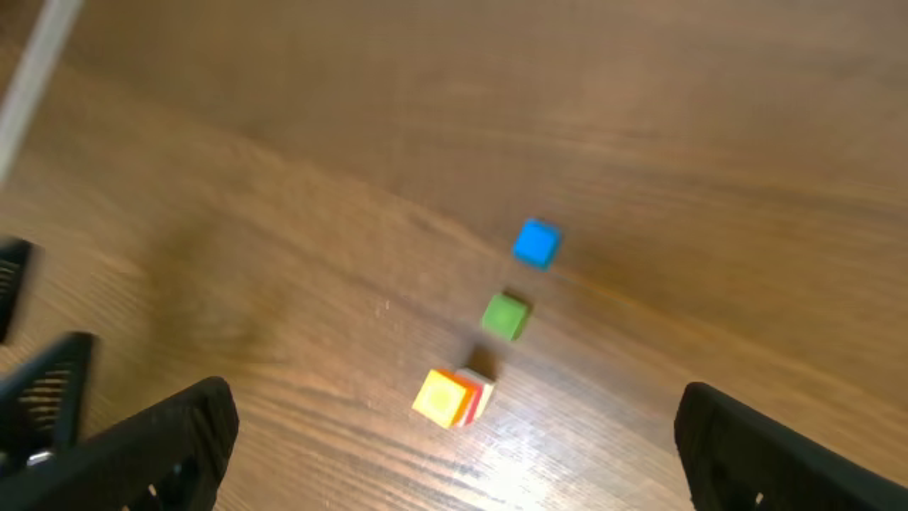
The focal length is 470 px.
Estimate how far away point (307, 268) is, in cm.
43.2
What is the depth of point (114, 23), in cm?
60.5
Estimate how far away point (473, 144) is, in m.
0.418
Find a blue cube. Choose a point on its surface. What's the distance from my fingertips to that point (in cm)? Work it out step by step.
Where the fingertips would meet: pixel (453, 403), depth ≈ 9.9 cm
Blue cube: pixel (535, 243), depth ≈ 35.4 cm
Ahead = object depth − fingertip depth = 35.4 − 9.9 = 25.5 cm
Right of the fingertips ≈ 6.3 cm
Down from the fingertips ≈ -4.3 cm
Distance = √(ahead² + right² + down²) = √(25.5² + 6.3² + (-4.3)²) = 26.6 cm
